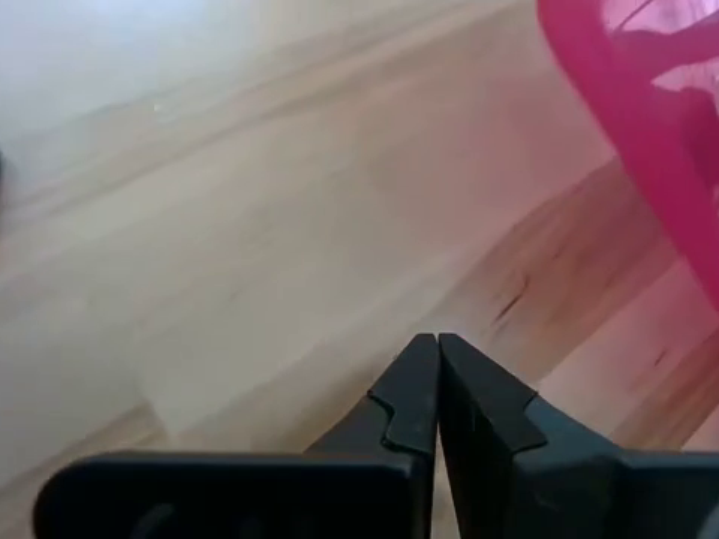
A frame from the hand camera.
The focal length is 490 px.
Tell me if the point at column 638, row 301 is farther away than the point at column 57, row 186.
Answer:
Yes.
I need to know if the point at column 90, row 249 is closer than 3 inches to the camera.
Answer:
No.
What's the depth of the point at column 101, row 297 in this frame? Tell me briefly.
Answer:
The depth is 5.0 inches.
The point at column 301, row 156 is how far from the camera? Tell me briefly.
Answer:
The camera is 6.0 inches from the point at column 301, row 156.
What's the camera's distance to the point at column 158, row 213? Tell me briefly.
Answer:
Depth: 5.4 inches.
